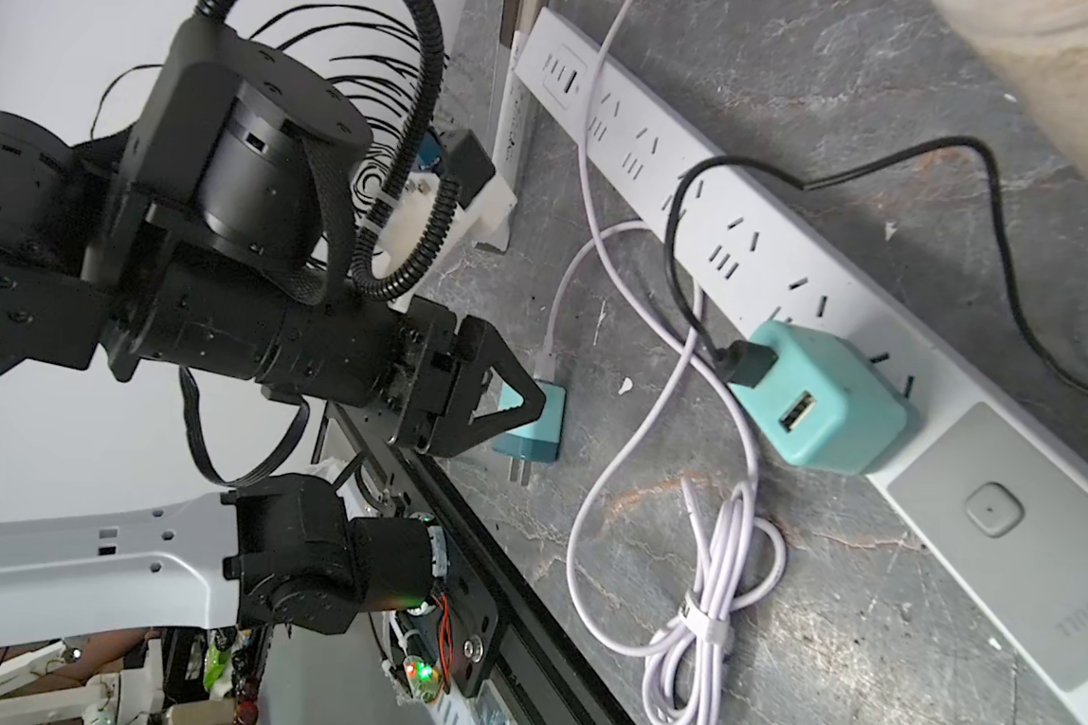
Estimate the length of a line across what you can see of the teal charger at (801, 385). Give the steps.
True span ≈ 5.7 cm
Endpoints: (752, 335), (877, 463)
Span in pixels = √((877 − 752)² + (463 − 335)²) = 179 px
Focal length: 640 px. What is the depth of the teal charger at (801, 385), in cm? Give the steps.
Depth = focal length × true span / span in pixels = 640 × 5.7 / 179 = 20.4 cm
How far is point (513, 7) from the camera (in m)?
0.54
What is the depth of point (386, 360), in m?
0.30
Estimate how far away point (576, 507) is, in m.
0.38
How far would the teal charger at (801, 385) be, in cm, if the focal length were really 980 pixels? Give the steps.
Depth = focal length × true span / span in pixels = 980 × 5.7 / 179 = 31.2 cm
